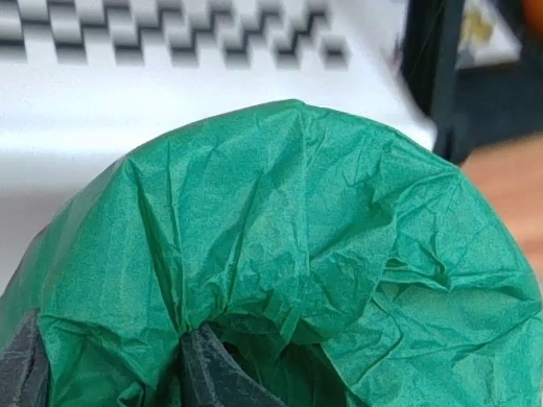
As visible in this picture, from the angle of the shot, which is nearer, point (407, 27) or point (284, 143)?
point (284, 143)

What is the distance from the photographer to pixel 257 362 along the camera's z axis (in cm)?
13.4

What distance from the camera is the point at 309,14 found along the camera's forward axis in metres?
0.33

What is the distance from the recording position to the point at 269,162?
13.1 centimetres

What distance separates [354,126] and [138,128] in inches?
5.09

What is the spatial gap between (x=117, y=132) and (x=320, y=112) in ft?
0.42

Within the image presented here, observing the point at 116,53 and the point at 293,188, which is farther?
the point at 116,53

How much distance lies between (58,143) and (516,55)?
642mm

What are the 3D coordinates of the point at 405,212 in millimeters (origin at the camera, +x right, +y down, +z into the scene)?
(26, 2, 143)

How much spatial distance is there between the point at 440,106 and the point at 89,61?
0.498 ft

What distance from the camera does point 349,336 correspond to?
13.7 cm

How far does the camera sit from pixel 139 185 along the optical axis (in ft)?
0.39

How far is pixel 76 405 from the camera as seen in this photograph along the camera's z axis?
0.10 meters

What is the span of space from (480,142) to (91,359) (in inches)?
24.72

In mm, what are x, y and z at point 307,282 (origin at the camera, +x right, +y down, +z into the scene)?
(6, 15, 128)

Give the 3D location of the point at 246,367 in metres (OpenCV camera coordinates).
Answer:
(-0.005, 0.033, 0.135)

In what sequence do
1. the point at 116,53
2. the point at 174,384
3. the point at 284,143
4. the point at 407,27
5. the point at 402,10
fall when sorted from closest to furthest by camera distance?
the point at 174,384 → the point at 284,143 → the point at 116,53 → the point at 407,27 → the point at 402,10

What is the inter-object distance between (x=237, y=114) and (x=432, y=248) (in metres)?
0.05

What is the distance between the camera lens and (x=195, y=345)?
11.6 cm

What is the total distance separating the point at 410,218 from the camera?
0.14 metres

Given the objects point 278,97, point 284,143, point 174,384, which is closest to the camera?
point 174,384

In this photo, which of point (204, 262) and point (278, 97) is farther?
point (278, 97)

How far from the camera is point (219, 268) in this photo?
0.12m
